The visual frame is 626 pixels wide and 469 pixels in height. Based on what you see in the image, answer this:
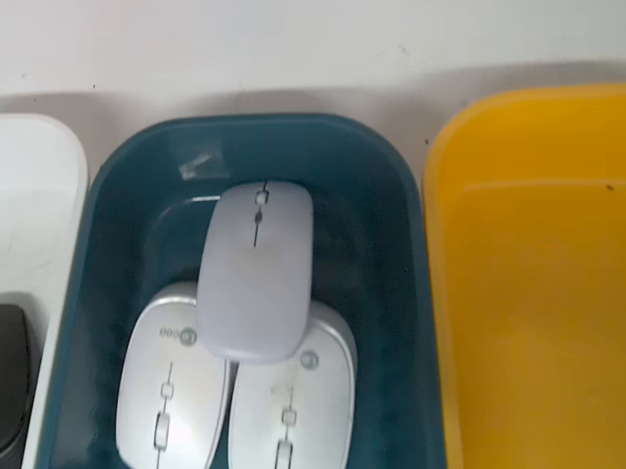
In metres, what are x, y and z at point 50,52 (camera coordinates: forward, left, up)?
(0.355, 0.213, 0.140)

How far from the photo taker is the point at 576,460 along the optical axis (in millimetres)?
266

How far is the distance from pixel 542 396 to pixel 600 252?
8.1cm

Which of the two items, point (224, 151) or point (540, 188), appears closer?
point (224, 151)

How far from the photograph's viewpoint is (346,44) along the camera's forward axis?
1.173ft

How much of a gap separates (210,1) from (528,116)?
0.785ft

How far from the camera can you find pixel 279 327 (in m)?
0.232

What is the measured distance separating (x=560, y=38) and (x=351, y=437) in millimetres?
271

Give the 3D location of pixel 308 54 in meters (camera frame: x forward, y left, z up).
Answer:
(0.354, 0.007, 0.119)

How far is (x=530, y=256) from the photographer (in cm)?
30.2

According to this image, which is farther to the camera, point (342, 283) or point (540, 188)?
point (540, 188)

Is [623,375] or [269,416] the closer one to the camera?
[269,416]

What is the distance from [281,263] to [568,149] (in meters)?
0.163

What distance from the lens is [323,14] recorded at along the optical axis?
0.368 meters

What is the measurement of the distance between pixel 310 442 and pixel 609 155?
210 millimetres

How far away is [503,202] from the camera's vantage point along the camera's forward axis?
311mm

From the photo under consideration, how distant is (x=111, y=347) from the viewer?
0.247 m

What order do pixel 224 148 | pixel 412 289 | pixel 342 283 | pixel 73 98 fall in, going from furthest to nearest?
pixel 73 98
pixel 342 283
pixel 224 148
pixel 412 289

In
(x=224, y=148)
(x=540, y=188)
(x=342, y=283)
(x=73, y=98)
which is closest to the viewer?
(x=224, y=148)

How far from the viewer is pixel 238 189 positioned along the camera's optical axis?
289mm

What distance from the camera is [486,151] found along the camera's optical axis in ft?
0.943

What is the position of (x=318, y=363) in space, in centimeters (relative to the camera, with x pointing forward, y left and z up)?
(24.4, 0.0, -5.9)

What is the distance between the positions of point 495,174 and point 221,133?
15.5cm
